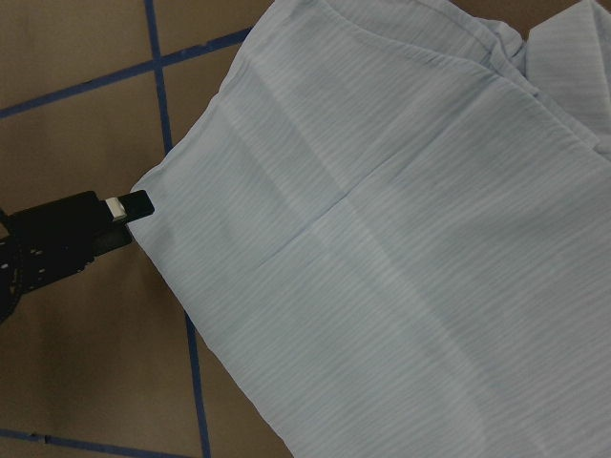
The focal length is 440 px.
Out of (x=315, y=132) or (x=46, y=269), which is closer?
(x=46, y=269)

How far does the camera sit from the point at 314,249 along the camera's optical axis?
367 mm

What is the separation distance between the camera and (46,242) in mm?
308

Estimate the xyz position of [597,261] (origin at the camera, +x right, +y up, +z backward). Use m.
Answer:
(0.190, -0.023, -0.288)

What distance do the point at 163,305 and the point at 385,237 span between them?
0.759 ft

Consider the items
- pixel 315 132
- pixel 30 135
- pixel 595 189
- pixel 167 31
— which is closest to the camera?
pixel 595 189

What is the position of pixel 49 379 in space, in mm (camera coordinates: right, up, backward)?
(-299, -176, -511)

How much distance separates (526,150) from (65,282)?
1.545ft

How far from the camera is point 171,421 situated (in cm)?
43.9

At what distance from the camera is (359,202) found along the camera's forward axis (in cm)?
34.8

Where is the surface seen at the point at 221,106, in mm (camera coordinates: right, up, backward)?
(-76, 107, -390)

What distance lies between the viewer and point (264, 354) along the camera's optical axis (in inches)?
15.11

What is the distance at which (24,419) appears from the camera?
1.749ft

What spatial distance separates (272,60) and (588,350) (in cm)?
31.8

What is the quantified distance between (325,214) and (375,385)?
0.14 m

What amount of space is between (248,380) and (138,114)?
272 mm

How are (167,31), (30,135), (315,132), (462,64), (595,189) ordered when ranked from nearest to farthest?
(595,189), (462,64), (315,132), (167,31), (30,135)

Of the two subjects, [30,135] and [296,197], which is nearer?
[296,197]

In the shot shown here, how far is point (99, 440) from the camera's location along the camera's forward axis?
48.1cm

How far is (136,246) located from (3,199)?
209 mm

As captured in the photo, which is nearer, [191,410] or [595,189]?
[595,189]

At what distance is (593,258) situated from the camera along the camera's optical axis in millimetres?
289

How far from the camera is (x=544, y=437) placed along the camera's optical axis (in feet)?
0.99
